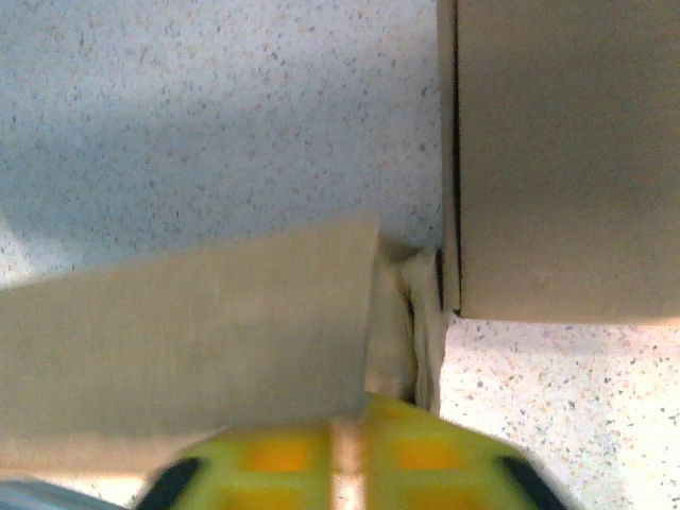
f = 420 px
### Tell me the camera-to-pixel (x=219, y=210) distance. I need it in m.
0.282

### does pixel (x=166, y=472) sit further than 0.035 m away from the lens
Yes.

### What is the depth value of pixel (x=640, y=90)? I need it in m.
0.166

